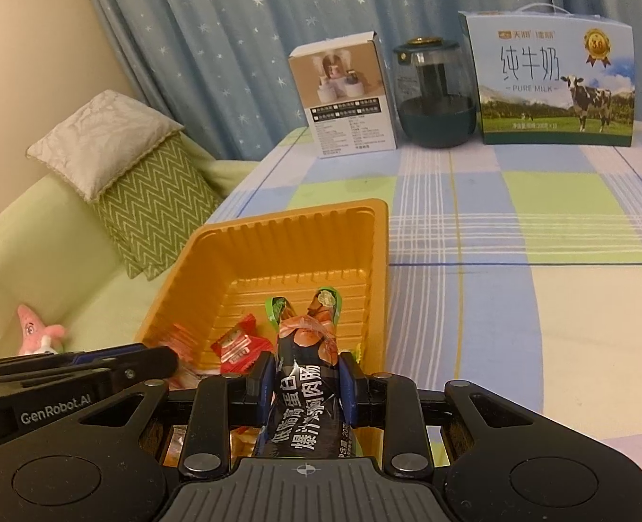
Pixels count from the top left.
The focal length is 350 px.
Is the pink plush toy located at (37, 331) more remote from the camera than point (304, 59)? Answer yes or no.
Yes
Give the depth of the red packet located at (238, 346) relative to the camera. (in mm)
282 mm
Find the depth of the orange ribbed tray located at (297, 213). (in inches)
13.8 in
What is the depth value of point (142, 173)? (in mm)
1035 mm
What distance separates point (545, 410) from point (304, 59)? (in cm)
52.8 cm
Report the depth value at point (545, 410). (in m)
0.200 m
